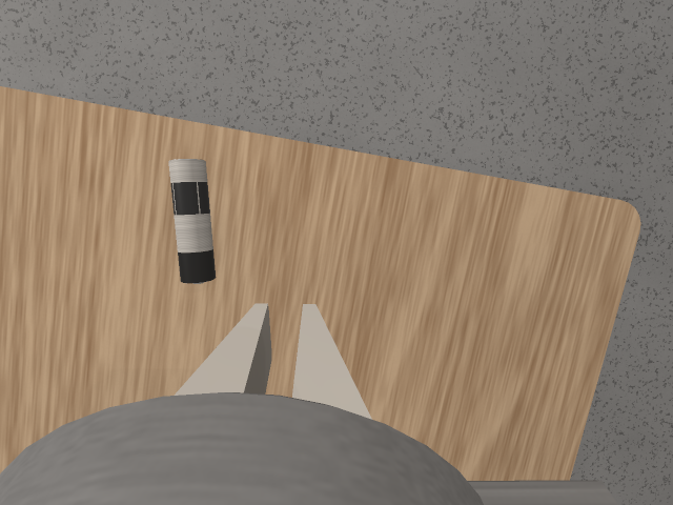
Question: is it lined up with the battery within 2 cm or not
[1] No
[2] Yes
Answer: 1

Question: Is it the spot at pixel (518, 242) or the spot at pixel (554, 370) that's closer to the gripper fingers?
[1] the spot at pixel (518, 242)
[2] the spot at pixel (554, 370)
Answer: 1

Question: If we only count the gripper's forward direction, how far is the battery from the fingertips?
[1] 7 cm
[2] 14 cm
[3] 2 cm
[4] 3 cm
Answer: 1

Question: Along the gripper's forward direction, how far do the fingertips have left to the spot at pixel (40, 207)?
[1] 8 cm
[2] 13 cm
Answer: 1

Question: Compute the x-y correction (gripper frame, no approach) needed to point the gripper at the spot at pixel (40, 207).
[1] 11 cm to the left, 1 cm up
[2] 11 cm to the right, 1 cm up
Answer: 1

